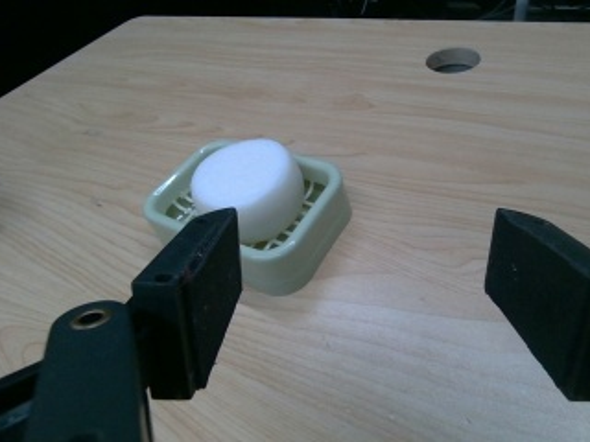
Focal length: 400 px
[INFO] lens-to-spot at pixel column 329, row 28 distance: 47 centimetres
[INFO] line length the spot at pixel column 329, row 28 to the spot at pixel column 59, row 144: 32 centimetres
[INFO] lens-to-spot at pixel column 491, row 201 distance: 24 centimetres
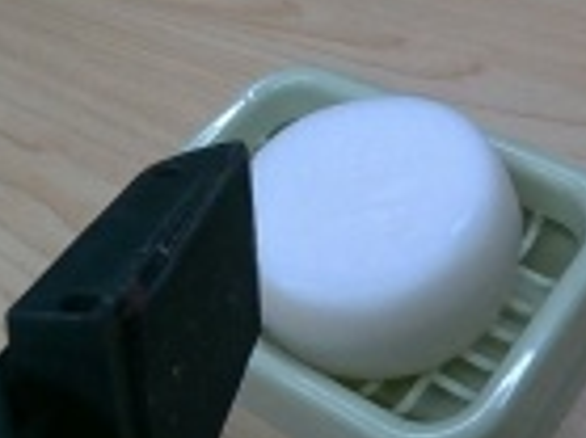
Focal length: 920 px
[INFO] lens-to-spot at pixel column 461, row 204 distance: 20 centimetres
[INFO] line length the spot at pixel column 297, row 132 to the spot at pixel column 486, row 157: 5 centimetres
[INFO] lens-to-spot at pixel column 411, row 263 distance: 19 centimetres
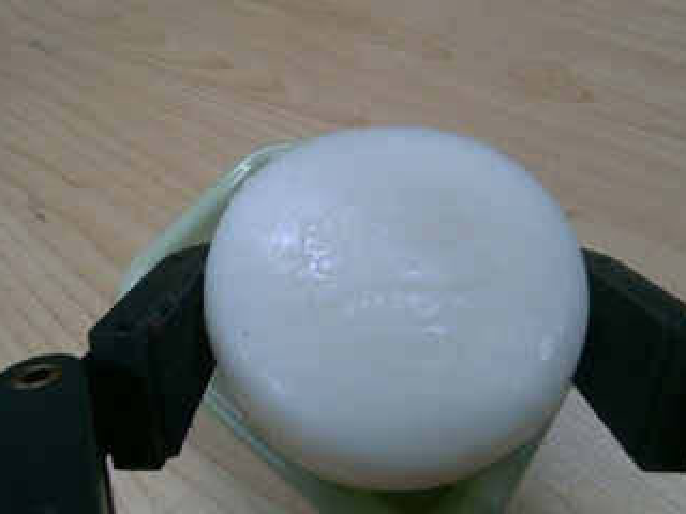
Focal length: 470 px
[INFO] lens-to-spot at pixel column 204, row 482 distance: 14 centimetres
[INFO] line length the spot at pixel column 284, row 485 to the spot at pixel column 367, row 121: 15 centimetres
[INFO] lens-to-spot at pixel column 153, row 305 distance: 7 centimetres
